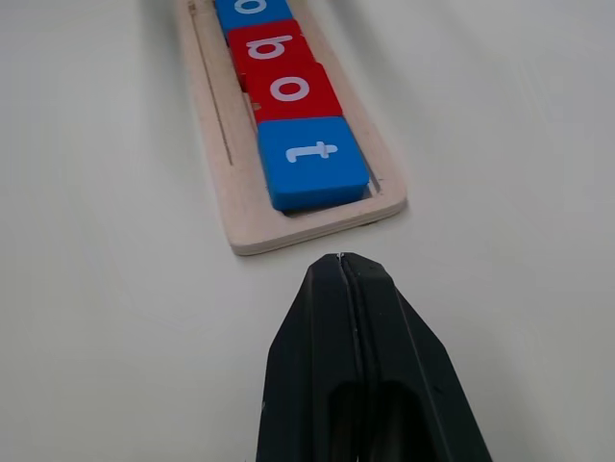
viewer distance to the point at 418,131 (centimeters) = 15
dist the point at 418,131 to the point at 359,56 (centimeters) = 5
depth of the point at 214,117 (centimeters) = 15
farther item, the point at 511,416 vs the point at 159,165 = point at 159,165
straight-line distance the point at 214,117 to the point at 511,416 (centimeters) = 14
